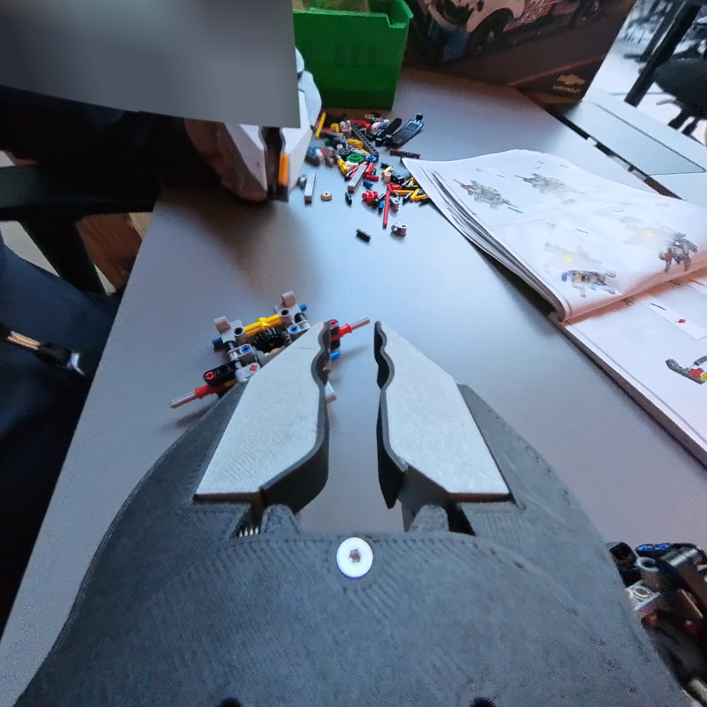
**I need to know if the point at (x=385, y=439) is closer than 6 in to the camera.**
yes

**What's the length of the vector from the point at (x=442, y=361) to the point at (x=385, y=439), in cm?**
around 15 cm

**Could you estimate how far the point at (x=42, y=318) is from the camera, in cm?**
around 24 cm

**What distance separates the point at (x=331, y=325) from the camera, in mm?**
around 192 mm

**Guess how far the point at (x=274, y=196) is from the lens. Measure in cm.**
around 18 cm

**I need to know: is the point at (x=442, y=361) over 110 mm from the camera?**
yes

